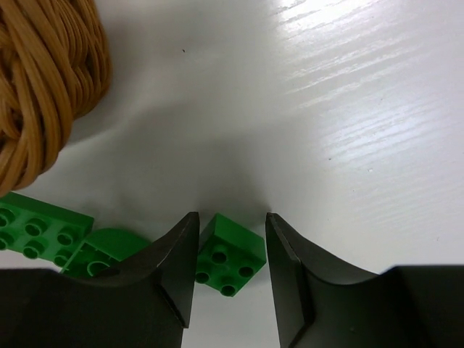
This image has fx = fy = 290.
Query: Compared with the green lego at 233,251, which side edge of the frame is the green brick at 106,246 closer to, right or left?
Result: left
Query: Counting pixel columns from the left edge, does the green brick at 106,246 come before the middle column?
Result: yes
